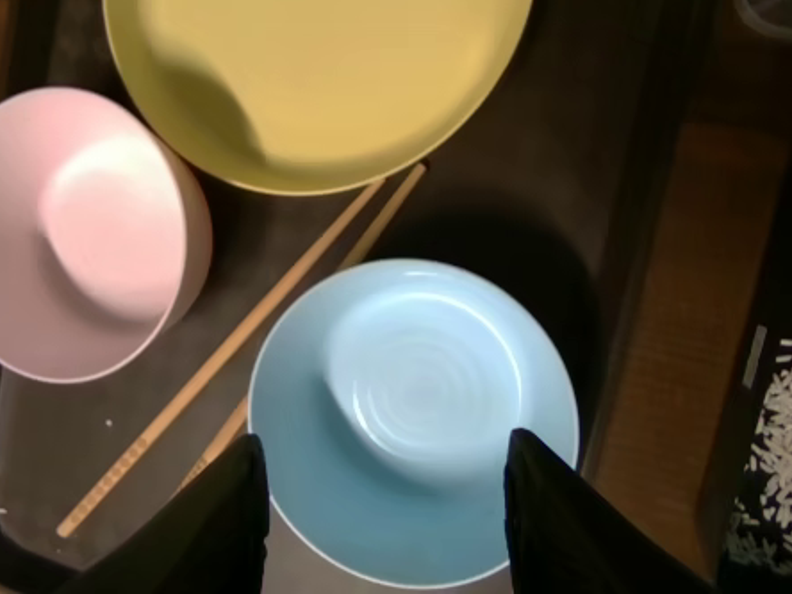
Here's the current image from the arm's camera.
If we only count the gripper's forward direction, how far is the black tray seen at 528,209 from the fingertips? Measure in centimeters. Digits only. 15.9
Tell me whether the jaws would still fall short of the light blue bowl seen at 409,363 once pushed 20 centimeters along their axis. No
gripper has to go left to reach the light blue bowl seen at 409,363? No
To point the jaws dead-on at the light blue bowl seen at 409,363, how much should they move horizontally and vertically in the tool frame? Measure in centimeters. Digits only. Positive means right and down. [1.4, 7.1]
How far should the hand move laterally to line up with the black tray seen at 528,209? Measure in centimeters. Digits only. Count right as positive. 6.3
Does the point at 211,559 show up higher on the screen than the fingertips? No
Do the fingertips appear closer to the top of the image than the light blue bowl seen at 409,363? No
